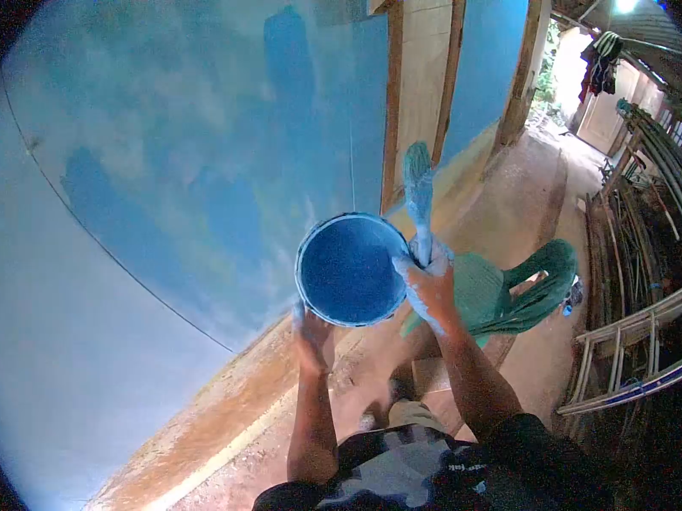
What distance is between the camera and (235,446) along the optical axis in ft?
3.656

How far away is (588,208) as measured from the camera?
1.872 m

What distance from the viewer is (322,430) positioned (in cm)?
38.6

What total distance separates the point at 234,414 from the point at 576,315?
2.240 m

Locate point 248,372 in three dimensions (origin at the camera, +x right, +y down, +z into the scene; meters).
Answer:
(-0.334, 0.415, 0.827)

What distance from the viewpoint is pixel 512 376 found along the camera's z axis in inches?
53.35

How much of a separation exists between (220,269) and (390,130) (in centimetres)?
56.7

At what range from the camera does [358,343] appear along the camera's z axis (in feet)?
4.957

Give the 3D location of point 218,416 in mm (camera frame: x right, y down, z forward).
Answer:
(-504, 644, 824)

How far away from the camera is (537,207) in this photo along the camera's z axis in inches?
77.69

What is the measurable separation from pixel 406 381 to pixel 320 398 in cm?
108.4

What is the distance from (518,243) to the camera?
1633 millimetres

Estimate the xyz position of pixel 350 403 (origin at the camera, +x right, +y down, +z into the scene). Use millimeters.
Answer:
(45, 823, 1290)

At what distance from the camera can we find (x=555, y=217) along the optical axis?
190.7cm

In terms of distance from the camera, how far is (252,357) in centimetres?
79.5
